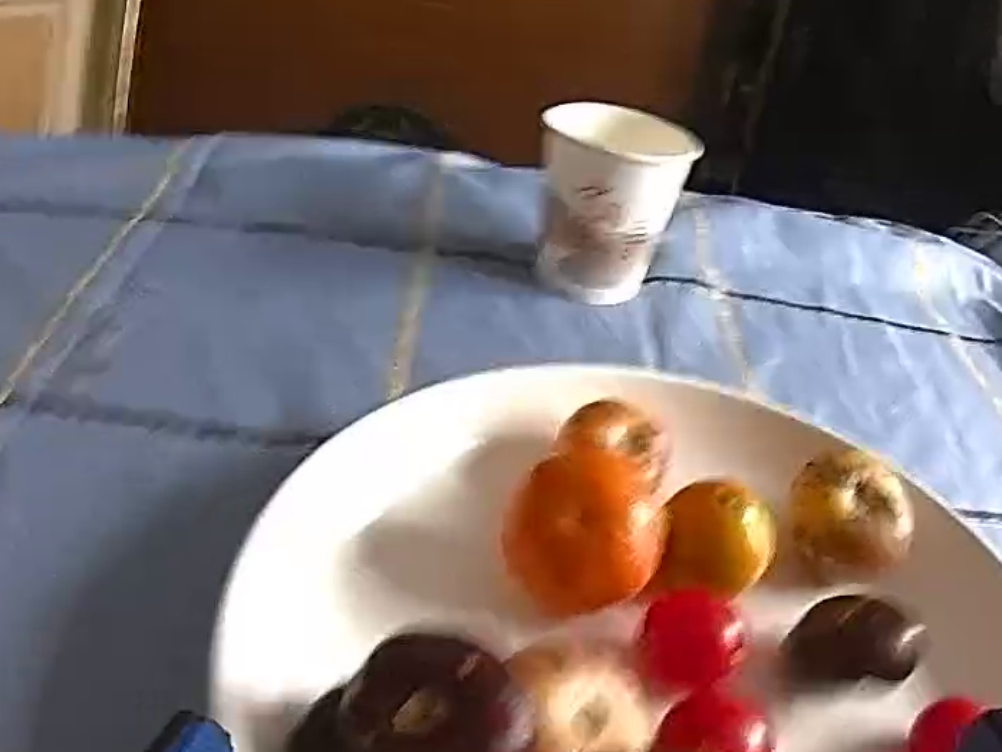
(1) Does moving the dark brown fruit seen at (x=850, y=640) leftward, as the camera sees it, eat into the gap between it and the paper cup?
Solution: yes
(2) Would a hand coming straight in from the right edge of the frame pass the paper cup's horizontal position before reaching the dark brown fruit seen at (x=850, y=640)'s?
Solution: no
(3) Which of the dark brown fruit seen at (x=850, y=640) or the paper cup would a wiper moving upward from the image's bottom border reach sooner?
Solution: the dark brown fruit
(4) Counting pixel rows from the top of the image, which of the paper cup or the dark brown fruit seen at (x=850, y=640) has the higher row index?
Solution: the dark brown fruit
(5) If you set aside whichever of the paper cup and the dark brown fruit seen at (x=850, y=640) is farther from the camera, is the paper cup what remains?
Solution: no
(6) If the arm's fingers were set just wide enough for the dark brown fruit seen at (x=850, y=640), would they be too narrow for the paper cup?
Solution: yes
